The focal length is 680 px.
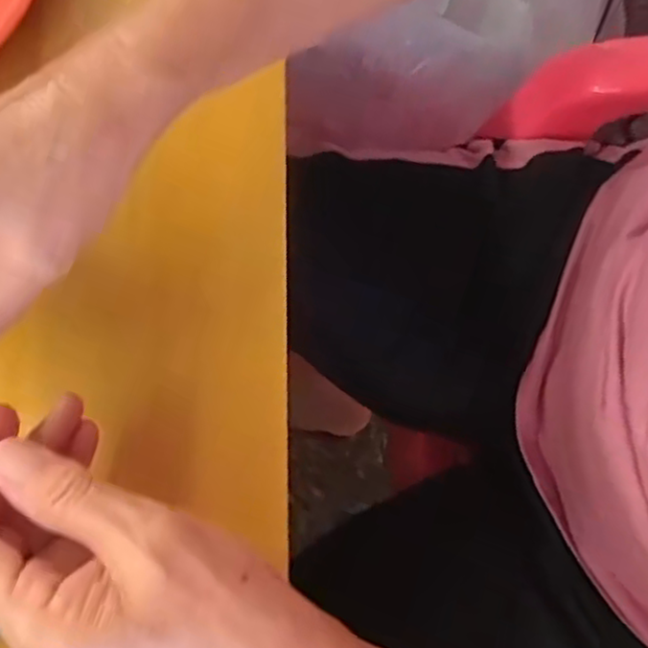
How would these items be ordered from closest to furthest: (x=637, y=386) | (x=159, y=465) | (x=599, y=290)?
(x=159, y=465), (x=637, y=386), (x=599, y=290)

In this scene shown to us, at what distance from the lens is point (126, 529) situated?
20.8 centimetres

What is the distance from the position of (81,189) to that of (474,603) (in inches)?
13.90

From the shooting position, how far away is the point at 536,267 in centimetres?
42.6

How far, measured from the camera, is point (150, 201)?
303 mm

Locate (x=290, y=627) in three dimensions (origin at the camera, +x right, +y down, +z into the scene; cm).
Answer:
(-1.2, 9.7, 22.1)

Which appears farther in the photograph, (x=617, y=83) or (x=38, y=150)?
(x=617, y=83)

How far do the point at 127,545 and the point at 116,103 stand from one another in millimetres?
142

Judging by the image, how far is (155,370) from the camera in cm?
30.0

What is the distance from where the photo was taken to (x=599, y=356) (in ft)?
1.240

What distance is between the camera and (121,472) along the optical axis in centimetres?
28.0

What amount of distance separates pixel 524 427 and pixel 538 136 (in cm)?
18.3

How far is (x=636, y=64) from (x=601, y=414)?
194mm

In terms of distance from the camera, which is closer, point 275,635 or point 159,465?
point 275,635

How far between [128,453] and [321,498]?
0.560 m

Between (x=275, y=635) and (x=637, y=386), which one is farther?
(x=637, y=386)

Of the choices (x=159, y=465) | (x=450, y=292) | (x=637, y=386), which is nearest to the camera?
(x=159, y=465)

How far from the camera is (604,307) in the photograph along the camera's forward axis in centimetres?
38.1

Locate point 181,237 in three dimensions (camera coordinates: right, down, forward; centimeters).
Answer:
(-6.7, -4.0, 30.8)

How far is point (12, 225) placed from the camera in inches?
8.09

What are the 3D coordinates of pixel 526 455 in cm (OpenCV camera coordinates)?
(11.4, 7.7, 43.1)

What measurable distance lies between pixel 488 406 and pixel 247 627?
0.923 feet

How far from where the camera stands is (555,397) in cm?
40.6
